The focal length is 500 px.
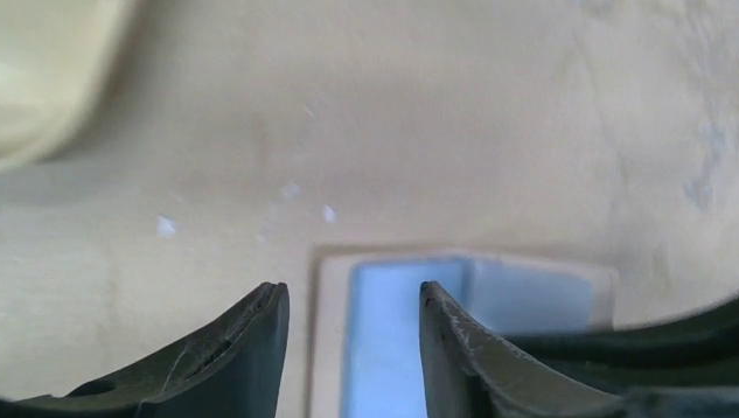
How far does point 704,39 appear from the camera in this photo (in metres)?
0.319

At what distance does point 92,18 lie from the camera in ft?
0.611

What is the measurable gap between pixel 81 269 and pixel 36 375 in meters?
0.045

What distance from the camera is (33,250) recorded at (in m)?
0.191

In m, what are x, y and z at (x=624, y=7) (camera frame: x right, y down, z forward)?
(0.149, -0.118, 0.288)

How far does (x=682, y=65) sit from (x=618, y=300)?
156mm

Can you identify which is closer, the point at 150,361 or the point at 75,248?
the point at 150,361

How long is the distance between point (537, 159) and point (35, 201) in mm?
238

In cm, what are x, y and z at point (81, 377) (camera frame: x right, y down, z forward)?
(-11.7, 6.8, 20.4)

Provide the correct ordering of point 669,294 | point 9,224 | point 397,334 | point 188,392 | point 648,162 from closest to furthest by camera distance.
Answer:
point 188,392, point 9,224, point 397,334, point 648,162, point 669,294

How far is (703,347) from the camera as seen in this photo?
0.181m

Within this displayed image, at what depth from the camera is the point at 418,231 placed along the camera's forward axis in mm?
256

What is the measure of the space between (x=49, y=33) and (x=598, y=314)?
0.323 m

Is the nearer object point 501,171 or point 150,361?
point 150,361

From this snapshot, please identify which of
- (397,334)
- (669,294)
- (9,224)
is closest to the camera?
(9,224)

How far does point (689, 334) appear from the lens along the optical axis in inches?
7.36

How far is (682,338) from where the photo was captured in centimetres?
18.7

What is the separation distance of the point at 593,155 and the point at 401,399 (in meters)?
0.179

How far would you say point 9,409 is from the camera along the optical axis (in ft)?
0.130

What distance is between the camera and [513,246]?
28.2 centimetres

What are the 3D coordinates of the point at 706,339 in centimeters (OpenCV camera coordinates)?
(12.5, 4.8, 18.1)

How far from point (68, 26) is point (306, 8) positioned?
0.091 metres

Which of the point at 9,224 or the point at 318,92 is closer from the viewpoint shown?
the point at 9,224
